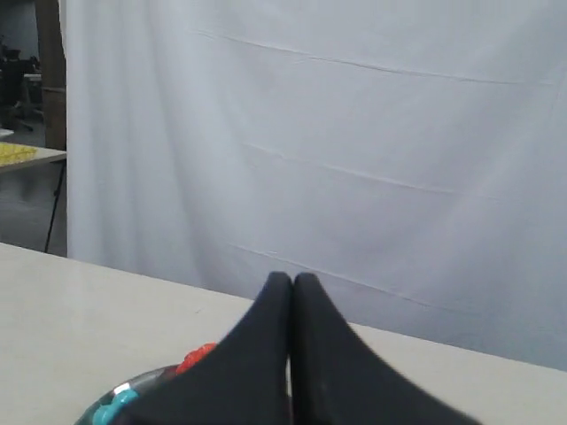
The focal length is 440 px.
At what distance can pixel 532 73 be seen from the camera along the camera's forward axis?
2.960 feet

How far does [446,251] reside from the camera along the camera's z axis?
103.8 centimetres

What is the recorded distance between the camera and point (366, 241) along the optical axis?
1096 millimetres

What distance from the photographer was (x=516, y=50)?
904mm

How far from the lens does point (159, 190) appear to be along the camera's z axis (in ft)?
4.055

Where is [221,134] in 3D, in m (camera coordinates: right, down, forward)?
(-0.161, -0.160, 1.140)

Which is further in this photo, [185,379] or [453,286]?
[453,286]

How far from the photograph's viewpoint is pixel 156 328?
2.296 feet

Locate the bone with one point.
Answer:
(114, 407)

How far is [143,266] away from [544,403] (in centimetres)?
107.3

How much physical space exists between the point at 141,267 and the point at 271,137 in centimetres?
58.4

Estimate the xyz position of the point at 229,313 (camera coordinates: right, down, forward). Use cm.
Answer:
(-9.1, 20.3, 75.1)

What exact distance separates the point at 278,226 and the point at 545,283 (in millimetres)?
629

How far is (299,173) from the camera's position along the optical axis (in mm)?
1108

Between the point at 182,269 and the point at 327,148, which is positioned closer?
the point at 327,148

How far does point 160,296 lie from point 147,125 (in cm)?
56.1

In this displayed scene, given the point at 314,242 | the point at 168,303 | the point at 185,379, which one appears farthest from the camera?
the point at 314,242

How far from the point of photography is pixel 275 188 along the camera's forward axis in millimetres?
1135
